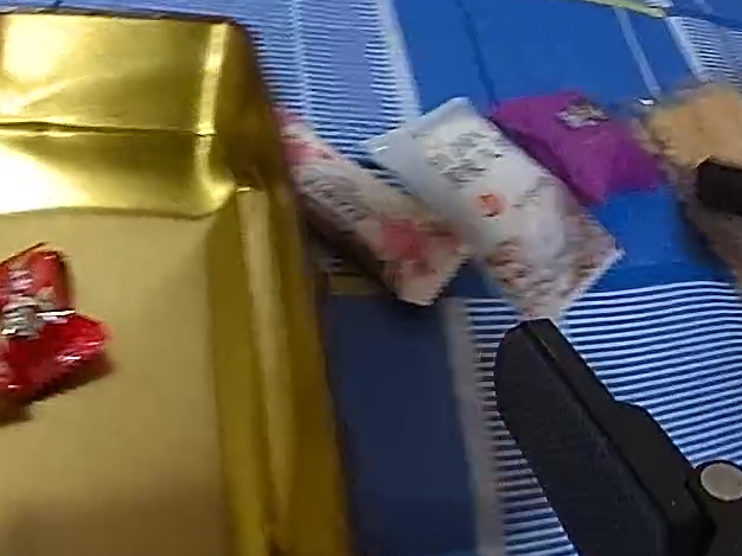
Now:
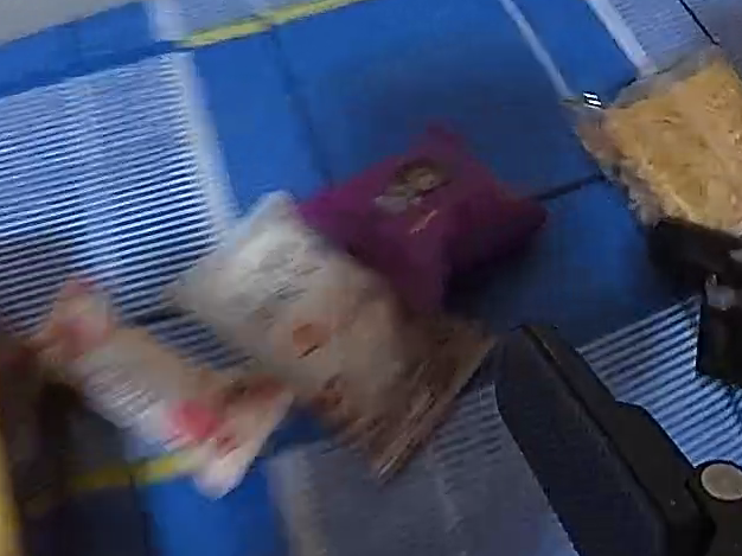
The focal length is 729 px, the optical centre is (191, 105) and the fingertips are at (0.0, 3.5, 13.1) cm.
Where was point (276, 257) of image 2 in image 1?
[465, 140]
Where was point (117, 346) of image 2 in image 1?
[334, 165]
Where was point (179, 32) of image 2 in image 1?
out of view
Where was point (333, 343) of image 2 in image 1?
[510, 214]
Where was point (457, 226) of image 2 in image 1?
[617, 150]
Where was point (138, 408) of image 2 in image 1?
[354, 217]
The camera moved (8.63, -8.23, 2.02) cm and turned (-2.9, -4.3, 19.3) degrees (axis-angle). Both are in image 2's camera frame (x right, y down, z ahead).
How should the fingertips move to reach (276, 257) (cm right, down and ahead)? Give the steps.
Match in image 1: (465, 140)
Lens distortion: small
With the camera's turn undone = (465, 140) rotated by (2.9, 4.3, -19.3) degrees = (519, -1)
Disparity in y = -1 - 257 = -258 px
Pixels from centre = -1 - 105 = -106 px
Depth = (focal length · move down - pixels from centre · move ahead) / disparity = (729 · (-8.23) - (-106) · 2.02) / (-258) = (-5999.67 - (-214.12)) / (-258) = -5785.55 / (-258) = 22.4 cm
Right of the camera ≈ 2.7 cm
Down from the camera ≈ 4.8 cm
From the fingertips = (right, down, depth) - fingertips = (2.7, 4.8, 22.4) - (0.0, 3.5, 13.1) = (2.7, 1.3, 9.3) cm
Would closing now pinch that exact spot? no
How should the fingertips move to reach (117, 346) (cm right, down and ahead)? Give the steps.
Match in image 1: (334, 165)
Lens distortion: small
With the camera's turn undone = (334, 165) rotated by (2.9, 4.3, -19.3) degrees = (396, 69)
Disparity in x = 396 - 117 = 279 px
Pixels from centre = 396 - 191 = 205 px
Depth = (focal length · move right - pixels from centre · move ahead) / disparity = (729 · 8.63 - 205 · 2.02) / 279 = (6291.27 - 414.1) / 279 = 5877.17 / 279 = 21.1 cm
Right of the camera ≈ -2.2 cm
Down from the camera ≈ 7.3 cm
From the fingertips = (right, down, depth) - fingertips = (-2.2, 7.3, 21.1) - (0.0, 3.5, 13.1) = (-2.2, 3.8, 8.0) cm
Would closing now pinch that exact spot? no
